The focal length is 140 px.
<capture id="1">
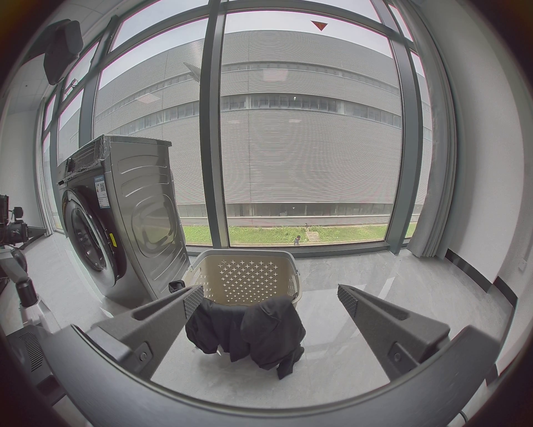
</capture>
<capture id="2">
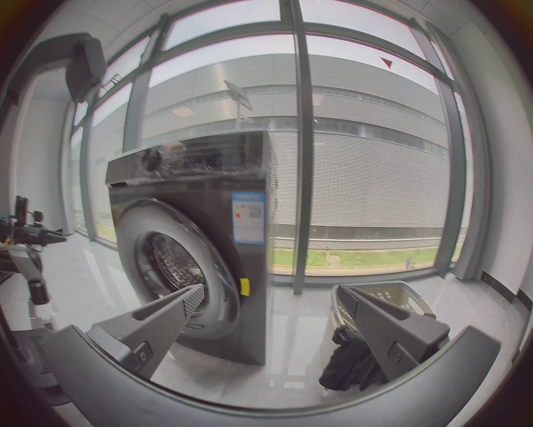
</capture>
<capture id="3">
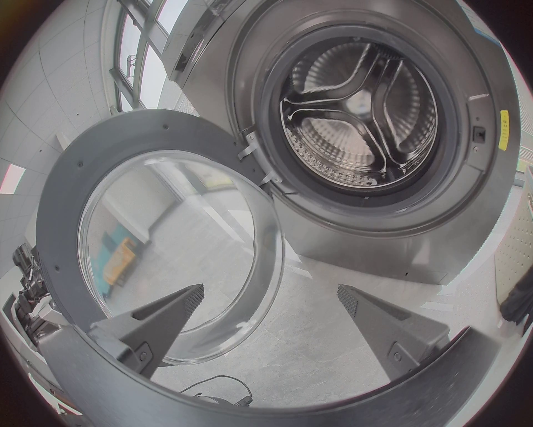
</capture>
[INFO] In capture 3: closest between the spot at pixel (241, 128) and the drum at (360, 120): The spot at pixel (241, 128)
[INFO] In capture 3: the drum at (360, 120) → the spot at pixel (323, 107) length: 12 centimetres
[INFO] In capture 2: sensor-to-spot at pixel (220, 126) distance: 89 centimetres
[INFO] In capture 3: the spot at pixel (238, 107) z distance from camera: 23 centimetres
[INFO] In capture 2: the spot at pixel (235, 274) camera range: 33 centimetres
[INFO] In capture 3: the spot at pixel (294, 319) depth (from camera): 44 centimetres
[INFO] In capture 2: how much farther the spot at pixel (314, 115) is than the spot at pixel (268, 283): 45 centimetres
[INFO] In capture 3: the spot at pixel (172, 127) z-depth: 17 centimetres
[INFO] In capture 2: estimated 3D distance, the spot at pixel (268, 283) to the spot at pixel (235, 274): 8 centimetres
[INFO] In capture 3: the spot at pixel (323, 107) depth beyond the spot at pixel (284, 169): 9 centimetres
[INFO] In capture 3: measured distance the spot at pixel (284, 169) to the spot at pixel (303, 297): 46 centimetres
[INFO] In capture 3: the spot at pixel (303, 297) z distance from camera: 48 centimetres
